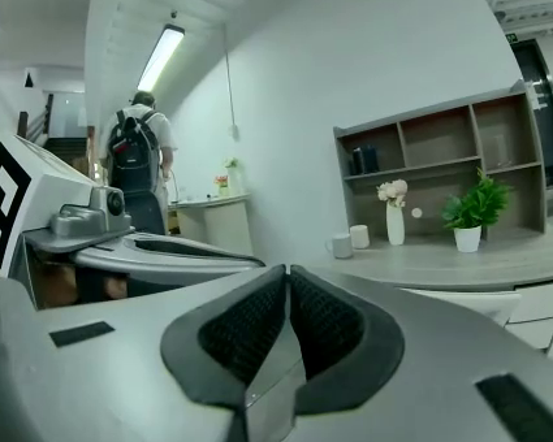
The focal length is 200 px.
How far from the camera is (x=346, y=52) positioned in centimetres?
79.5

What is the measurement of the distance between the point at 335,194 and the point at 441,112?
0.705 metres

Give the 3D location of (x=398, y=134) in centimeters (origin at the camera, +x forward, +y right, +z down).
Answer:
(69.5, 53.3, -35.4)

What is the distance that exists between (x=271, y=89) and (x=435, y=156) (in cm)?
117.5

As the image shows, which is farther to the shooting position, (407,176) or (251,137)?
(251,137)

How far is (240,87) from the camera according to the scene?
1436 mm

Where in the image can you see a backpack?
(139, 170)

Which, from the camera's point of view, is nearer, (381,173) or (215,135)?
(381,173)

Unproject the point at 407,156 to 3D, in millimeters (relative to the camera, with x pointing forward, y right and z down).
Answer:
(721, 582, -261)

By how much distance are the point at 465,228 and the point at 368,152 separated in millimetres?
522

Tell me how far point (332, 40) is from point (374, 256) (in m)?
1.218

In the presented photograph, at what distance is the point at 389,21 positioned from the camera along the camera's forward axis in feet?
1.889

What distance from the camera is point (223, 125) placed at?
5.533ft

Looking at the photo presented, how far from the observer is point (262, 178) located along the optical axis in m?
1.493

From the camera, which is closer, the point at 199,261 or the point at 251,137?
the point at 199,261

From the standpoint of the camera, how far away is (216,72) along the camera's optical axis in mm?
1610

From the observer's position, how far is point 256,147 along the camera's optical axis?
1455 mm

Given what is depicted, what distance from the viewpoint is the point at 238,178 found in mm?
1654
